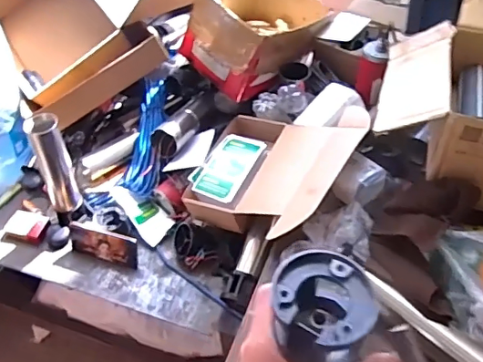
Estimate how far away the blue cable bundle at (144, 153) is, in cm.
122.9
